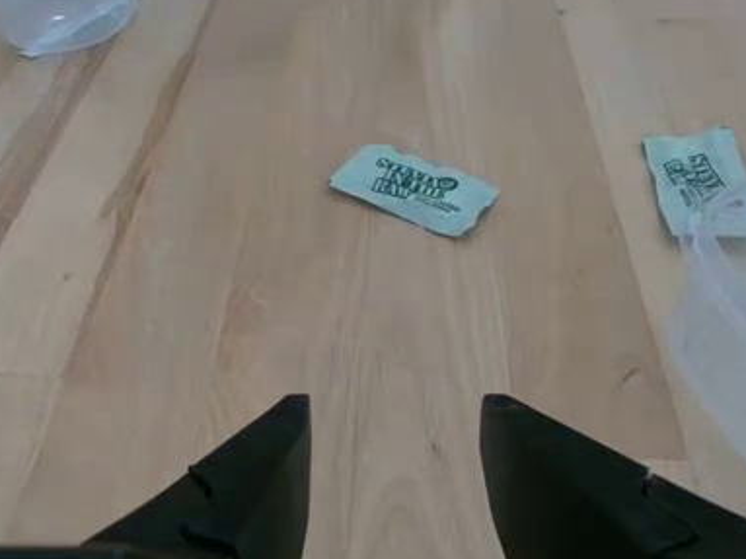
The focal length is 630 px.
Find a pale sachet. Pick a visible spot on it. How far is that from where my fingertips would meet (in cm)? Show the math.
Where the fingertips would meet: pixel (396, 418), depth ≈ 10.9 cm
Pale sachet: pixel (431, 193), depth ≈ 24.7 cm
Ahead = object depth − fingertip depth = 24.7 − 10.9 = 13.8 cm
Right of the fingertips ≈ 2.7 cm
Down from the fingertips ≈ -6.4 cm
Straight-line distance = √(ahead² + right² + down²) = √(13.8² + 2.7² + (-6.4)²) = 15.4 cm
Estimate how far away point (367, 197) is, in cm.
24.7
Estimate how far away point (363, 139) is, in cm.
27.4
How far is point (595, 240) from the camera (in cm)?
23.0
